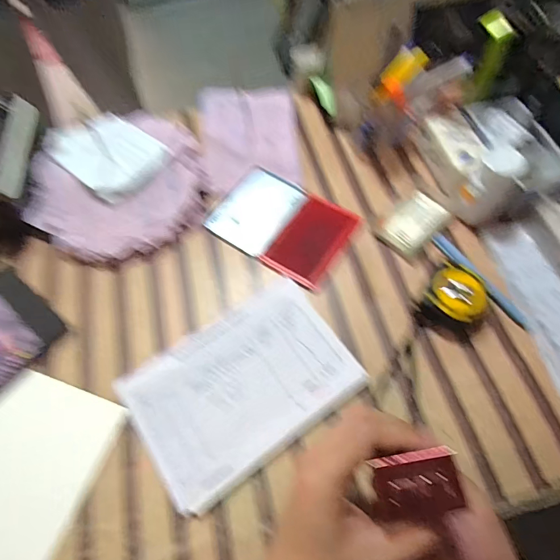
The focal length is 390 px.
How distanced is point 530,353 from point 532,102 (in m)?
0.314

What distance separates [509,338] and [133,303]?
0.421m

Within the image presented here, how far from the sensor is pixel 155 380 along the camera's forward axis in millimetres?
391

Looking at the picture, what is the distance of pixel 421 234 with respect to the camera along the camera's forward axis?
47.3cm

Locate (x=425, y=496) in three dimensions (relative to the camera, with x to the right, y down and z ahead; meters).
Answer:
(0.084, 0.124, 0.222)

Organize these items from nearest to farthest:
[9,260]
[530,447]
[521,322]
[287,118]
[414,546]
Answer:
[414,546] < [530,447] < [521,322] < [9,260] < [287,118]

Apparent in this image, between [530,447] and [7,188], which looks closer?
[530,447]

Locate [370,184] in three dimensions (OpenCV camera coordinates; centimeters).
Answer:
(12.2, -13.0, 52.3)

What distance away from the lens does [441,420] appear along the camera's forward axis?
38.0 cm

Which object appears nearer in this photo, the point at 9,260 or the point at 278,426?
the point at 278,426

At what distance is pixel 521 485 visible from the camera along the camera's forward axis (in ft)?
1.143

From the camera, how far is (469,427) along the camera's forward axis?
14.74 inches

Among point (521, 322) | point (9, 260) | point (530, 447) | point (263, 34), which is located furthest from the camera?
point (263, 34)

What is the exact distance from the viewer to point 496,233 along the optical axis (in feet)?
1.553

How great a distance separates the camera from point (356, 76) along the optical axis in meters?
0.513

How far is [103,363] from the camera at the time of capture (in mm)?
416

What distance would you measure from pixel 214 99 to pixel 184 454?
49.4cm

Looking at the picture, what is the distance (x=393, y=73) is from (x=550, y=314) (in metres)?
0.324

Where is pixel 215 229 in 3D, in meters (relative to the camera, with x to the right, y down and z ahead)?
(-0.082, -0.064, 0.491)

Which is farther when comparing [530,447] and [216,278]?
[216,278]

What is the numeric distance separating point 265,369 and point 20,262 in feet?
1.107

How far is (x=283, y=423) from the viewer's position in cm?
37.4

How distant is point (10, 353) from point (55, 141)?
272 mm
